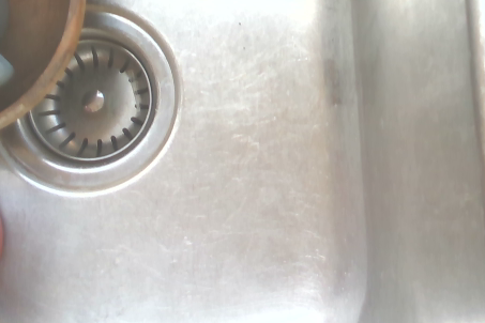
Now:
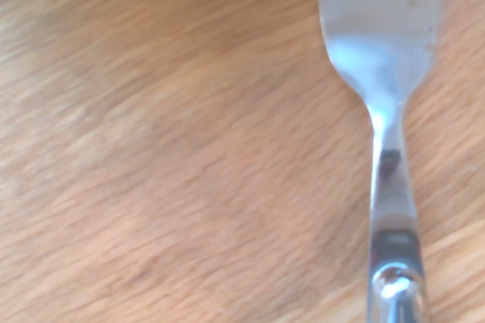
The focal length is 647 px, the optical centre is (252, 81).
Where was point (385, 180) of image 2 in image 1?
out of view
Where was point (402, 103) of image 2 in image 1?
out of view
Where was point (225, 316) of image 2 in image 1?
out of view
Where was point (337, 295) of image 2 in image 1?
out of view
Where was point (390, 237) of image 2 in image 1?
out of view
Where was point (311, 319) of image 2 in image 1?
out of view
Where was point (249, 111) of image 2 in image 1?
out of view
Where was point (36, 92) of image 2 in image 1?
out of view
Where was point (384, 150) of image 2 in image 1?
out of view
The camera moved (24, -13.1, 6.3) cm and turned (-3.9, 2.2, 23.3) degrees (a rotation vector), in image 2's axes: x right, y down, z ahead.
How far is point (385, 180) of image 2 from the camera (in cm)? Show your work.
Match in image 1: out of view, so can't triangulate
Estimated depth ~ 13.8 cm
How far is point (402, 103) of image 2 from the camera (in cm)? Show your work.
Match in image 1: out of view, so can't triangulate
Estimated depth ~ 13.7 cm
